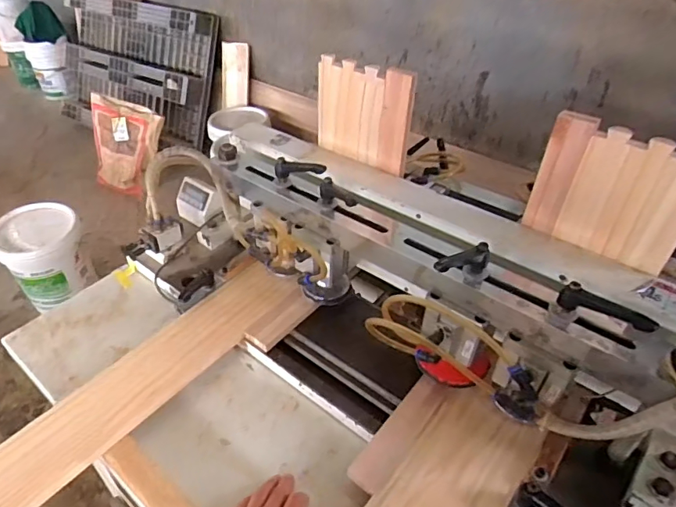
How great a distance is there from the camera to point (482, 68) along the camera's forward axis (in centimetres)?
174.4

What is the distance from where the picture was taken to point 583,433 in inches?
22.40

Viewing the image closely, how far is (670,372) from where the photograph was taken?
50.9 cm

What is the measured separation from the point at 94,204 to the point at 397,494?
6.785 feet

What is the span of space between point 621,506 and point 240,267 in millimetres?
616

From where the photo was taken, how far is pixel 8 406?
1.60m

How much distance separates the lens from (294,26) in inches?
85.20

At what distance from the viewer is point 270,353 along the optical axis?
72.5cm

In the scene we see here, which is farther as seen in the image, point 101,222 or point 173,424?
point 101,222

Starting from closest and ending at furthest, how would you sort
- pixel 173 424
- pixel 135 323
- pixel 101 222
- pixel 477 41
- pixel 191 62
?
pixel 173 424, pixel 135 323, pixel 477 41, pixel 101 222, pixel 191 62

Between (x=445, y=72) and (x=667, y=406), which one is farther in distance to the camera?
(x=445, y=72)

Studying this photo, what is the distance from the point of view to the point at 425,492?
578mm

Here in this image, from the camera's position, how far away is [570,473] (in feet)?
1.97

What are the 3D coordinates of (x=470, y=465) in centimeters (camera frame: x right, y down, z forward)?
(15.9, 25.8, 60.6)

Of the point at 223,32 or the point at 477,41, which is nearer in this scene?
the point at 477,41

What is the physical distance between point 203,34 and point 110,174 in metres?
0.85

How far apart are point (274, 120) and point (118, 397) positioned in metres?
2.06

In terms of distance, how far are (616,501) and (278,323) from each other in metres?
0.48

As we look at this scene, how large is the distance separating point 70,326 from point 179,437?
0.30 metres

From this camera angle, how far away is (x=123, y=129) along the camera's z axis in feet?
7.51

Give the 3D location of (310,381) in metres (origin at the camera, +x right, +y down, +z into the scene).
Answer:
(-0.041, 0.187, 0.705)

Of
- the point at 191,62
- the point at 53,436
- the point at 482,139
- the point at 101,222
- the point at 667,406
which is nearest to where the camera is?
the point at 667,406

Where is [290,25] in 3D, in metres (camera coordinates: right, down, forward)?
(-0.220, -1.034, 2.177)
